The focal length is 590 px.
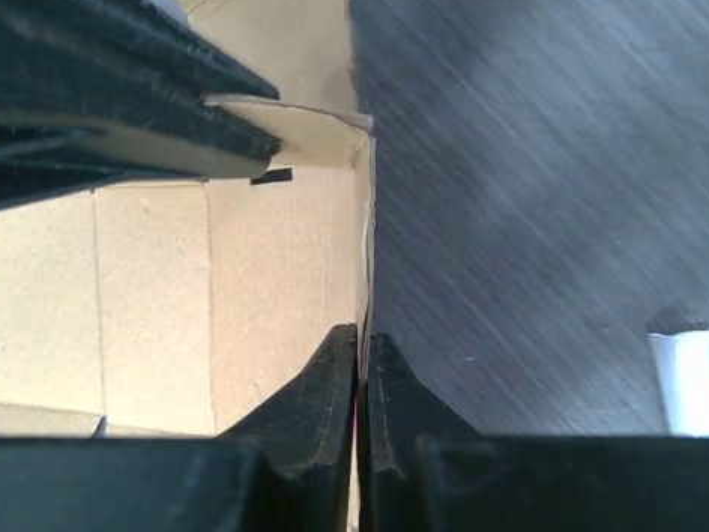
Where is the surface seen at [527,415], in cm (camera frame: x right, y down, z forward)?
(6.3, 5.5, 21.3)

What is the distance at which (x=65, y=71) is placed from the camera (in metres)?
0.08

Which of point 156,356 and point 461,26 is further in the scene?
point 156,356

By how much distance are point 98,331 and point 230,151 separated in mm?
161

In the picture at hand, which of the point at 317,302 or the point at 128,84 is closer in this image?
the point at 128,84

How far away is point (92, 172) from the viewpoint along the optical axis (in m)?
0.12

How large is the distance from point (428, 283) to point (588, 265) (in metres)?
0.06

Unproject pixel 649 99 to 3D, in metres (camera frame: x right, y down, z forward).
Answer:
(0.097, -0.055, 0.191)

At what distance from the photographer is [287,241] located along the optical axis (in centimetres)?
20.8

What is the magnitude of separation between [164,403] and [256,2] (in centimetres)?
15.7

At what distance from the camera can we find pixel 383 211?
0.22 metres

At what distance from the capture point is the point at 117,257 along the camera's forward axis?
0.23m

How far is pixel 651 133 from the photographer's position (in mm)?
191

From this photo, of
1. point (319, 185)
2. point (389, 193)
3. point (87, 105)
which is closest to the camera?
point (87, 105)

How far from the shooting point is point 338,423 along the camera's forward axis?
0.287ft

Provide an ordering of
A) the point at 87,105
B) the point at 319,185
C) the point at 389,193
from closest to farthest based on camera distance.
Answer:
1. the point at 87,105
2. the point at 319,185
3. the point at 389,193

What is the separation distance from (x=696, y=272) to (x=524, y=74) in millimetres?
88

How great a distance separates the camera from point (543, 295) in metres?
0.21

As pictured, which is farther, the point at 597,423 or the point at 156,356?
the point at 156,356

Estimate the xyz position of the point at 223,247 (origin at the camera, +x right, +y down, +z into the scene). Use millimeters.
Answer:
(-48, -7, 217)

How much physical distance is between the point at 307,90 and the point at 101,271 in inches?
4.43

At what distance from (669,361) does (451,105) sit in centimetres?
11.5

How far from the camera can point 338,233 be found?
20.0cm
